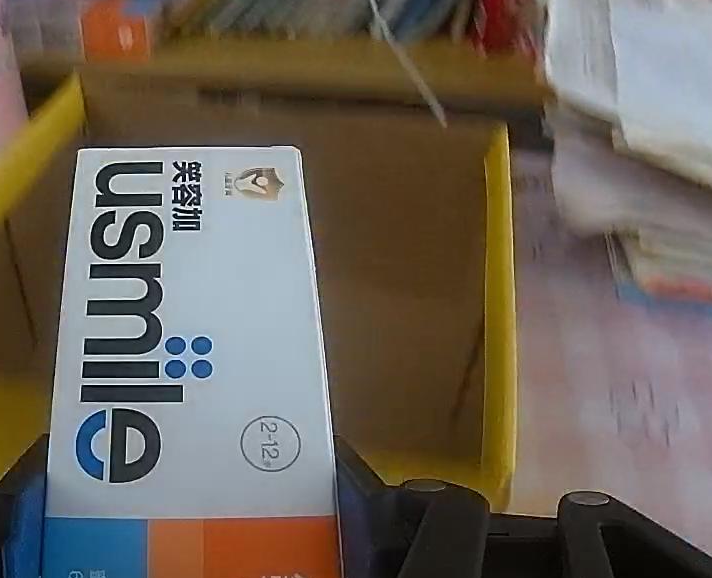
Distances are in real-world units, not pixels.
Straight-line distance, the spot at pixel (433, 563) to the spot at pixel (230, 346): 64 millimetres.
Relative to the camera, the spot at pixel (416, 265) sits at a depth of 441 millimetres.
The camera sees the spot at pixel (433, 563) at a depth of 78 millimetres.
The spot at pixel (230, 346) is at a depth of 131 millimetres.
Comparing the spot at pixel (289, 258) with the spot at pixel (685, 231), the object at greater depth is the spot at pixel (685, 231).
From the viewpoint of this photo, the spot at pixel (235, 285) is 138 millimetres away.
The estimated depth of the spot at pixel (380, 263) from the camera is 444 millimetres.
